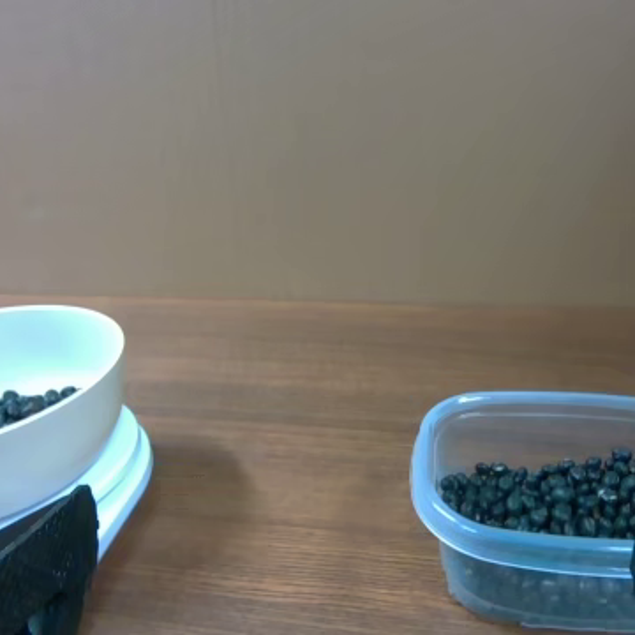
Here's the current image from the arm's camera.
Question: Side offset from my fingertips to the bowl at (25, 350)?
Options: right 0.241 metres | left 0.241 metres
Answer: left 0.241 metres

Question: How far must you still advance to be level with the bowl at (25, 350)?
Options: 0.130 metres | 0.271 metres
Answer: 0.271 metres

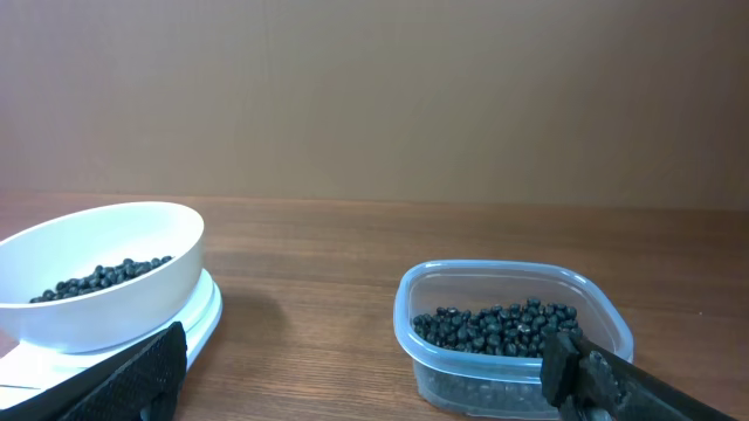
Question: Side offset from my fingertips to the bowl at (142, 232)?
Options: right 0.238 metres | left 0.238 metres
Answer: left 0.238 metres

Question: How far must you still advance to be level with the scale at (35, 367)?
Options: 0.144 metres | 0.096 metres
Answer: 0.144 metres

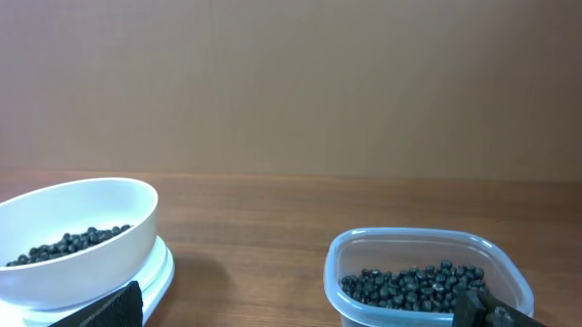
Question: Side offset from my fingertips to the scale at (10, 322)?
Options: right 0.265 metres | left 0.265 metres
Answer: left 0.265 metres

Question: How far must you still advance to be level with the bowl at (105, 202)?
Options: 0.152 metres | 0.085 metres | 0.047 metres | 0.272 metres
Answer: 0.272 metres

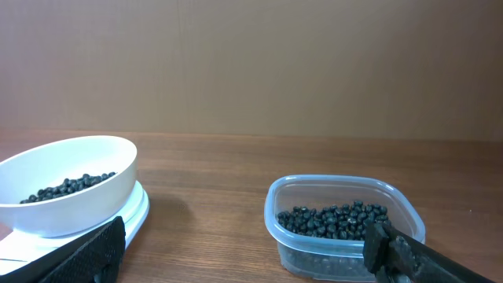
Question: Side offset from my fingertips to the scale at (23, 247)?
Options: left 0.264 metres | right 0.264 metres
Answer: left 0.264 metres

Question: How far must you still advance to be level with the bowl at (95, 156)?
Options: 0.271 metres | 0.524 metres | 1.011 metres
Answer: 0.271 metres

